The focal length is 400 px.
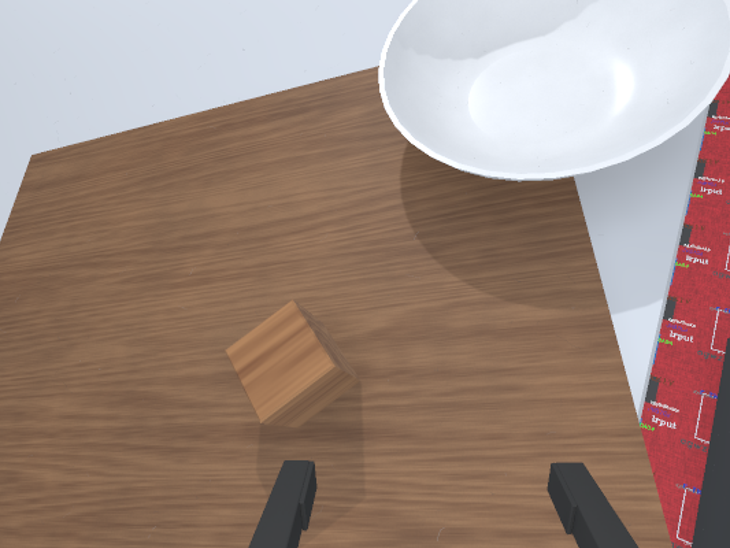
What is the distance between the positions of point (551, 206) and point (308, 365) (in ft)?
0.511

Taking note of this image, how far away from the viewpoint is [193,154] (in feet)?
1.057

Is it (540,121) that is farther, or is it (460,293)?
(540,121)

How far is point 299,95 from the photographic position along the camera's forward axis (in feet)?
1.034

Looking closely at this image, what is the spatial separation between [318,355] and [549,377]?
0.360 feet

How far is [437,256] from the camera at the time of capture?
228 millimetres

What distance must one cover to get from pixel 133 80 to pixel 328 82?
20.7cm

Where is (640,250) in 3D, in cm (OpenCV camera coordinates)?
(14.0, -1.2, 20.1)

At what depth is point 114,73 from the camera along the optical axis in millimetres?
405

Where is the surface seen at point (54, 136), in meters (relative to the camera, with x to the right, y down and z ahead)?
(-0.288, -0.127, 0.391)

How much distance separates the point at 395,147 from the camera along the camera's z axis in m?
0.269

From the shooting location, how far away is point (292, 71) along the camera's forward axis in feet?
1.091

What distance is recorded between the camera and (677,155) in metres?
0.215

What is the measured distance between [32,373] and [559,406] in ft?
1.085

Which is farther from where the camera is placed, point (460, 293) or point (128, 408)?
point (128, 408)

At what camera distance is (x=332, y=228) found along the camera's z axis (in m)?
0.257
